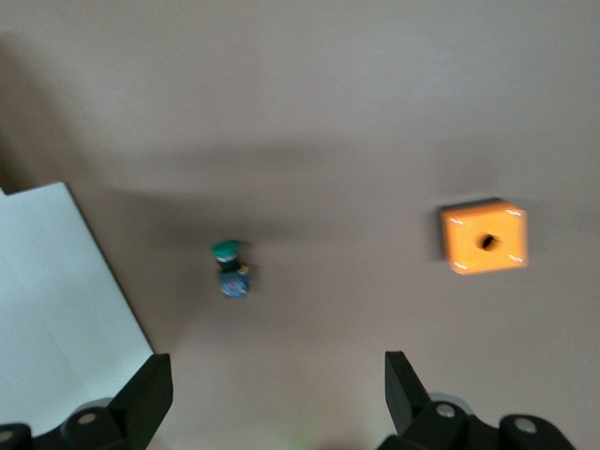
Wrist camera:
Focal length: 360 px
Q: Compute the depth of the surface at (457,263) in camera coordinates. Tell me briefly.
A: The camera is 44.0 centimeters from the surface at (457,263).
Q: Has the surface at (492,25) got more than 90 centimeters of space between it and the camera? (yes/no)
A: no
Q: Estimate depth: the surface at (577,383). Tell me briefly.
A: About 54.0 centimeters from the camera.
